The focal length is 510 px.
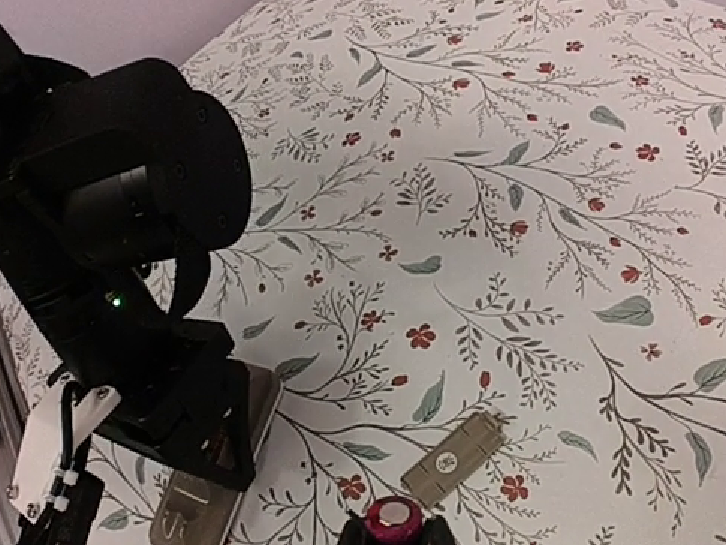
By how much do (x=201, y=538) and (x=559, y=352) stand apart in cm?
22.7

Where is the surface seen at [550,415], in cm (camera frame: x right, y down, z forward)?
(9.6, 7.4, 24.4)

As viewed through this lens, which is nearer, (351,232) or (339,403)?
(339,403)

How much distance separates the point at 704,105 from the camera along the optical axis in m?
0.307

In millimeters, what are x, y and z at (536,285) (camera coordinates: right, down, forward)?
(102, 7, 287)

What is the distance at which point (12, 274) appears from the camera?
18.1cm

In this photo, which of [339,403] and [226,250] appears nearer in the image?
[339,403]

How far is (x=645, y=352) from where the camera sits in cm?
24.1

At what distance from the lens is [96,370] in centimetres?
20.7

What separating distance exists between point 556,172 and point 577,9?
220 mm

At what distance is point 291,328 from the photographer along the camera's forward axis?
33.6cm

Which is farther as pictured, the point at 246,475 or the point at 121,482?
the point at 121,482

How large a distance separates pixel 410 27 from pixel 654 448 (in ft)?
1.477

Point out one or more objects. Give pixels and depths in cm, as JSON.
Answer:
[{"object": "battery", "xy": [392, 523], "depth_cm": 8.3}]

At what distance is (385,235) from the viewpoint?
0.349 m

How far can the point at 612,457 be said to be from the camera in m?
0.220

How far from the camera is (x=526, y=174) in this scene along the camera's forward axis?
33.2 cm

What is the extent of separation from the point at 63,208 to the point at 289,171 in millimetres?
275
